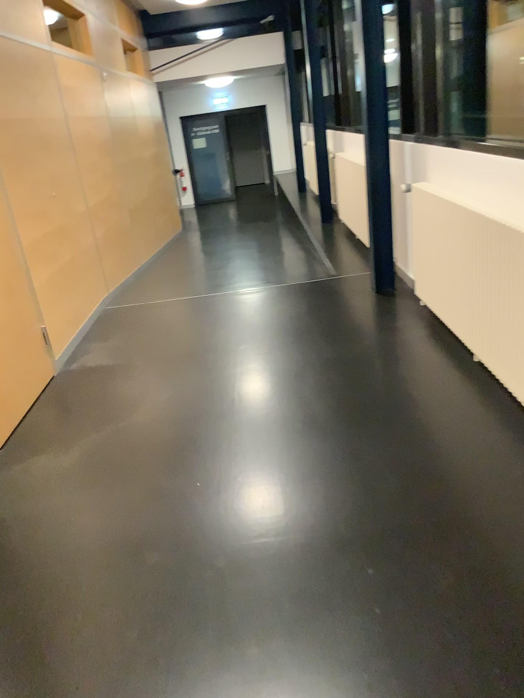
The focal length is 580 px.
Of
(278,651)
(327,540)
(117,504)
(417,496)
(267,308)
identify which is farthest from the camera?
(267,308)

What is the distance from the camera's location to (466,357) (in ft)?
10.5

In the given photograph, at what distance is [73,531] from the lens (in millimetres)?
2217

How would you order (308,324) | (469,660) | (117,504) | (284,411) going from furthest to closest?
1. (308,324)
2. (284,411)
3. (117,504)
4. (469,660)

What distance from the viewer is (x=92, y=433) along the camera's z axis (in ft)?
9.61

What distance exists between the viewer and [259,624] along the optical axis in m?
1.70

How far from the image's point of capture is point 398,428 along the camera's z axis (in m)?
2.60

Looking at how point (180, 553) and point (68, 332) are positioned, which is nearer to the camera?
point (180, 553)

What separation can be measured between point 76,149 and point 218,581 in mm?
4126

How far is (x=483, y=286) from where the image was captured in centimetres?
271

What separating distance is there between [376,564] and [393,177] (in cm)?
316

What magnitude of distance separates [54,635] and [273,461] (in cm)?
107

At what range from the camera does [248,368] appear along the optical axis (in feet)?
11.2

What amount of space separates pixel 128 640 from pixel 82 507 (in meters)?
0.76

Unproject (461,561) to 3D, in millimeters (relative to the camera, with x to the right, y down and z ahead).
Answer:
(631, 694, 1826)

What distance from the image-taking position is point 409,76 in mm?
4137

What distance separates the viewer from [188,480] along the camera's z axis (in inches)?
96.5

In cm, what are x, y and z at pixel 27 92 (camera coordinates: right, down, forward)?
(-158, -169, 393)

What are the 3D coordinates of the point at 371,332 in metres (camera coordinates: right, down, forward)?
(0.70, -0.06, 3.70)

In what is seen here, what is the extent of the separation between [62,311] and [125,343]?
0.50 meters

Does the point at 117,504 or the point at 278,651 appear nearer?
the point at 278,651

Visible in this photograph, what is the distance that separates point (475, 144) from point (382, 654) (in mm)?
2397
